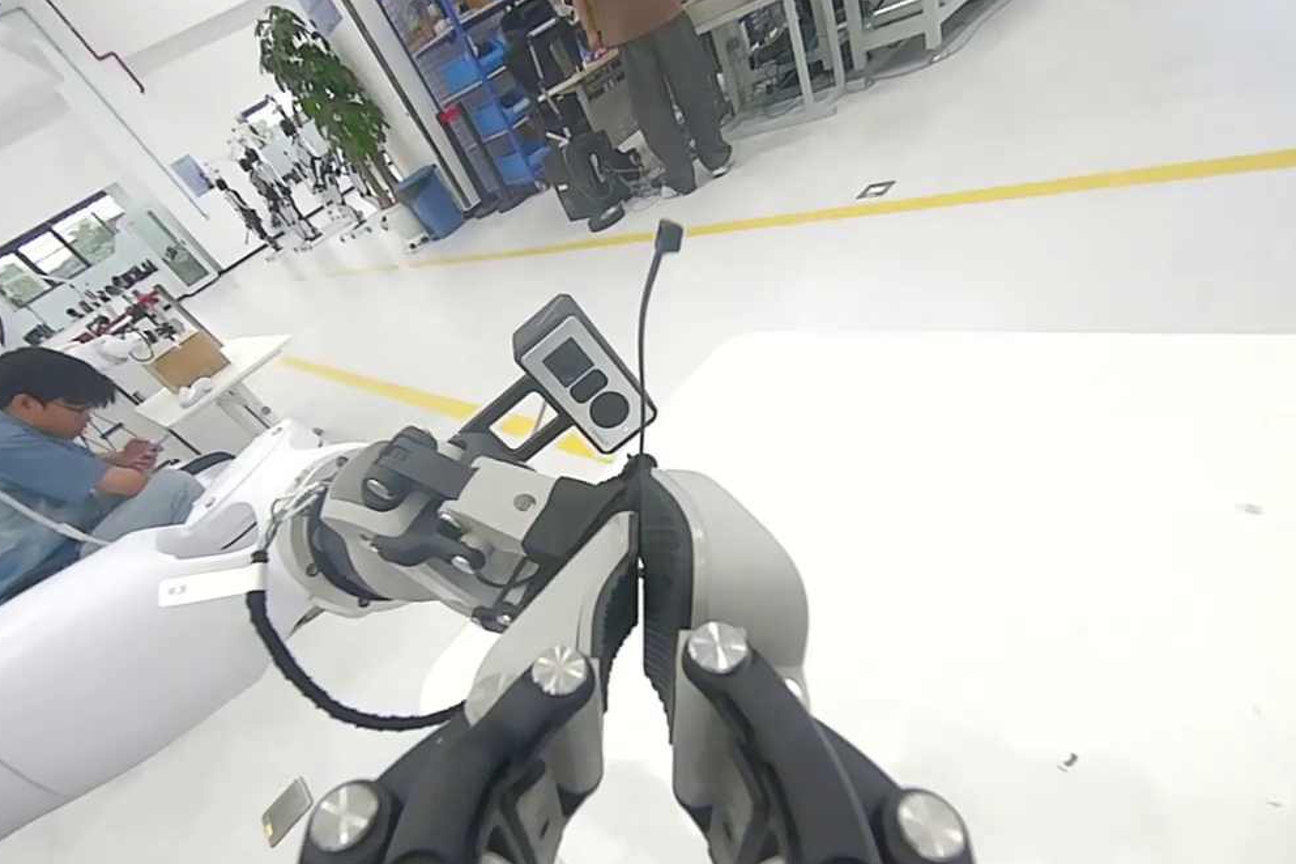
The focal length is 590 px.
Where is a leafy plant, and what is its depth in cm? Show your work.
Pixel: (299, 56)
Edges: (311, 121), (359, 81)
Size in pixels = √((359 - 311)² + (121 - 81)²) = 62 px
Real size ≈ 50.6 cm
Depth = focal length · real size / size in pixels = 590 · 50.6 / 62 = 481.5 cm
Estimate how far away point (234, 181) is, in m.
5.506
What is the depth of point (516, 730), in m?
0.079
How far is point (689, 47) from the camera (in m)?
3.032
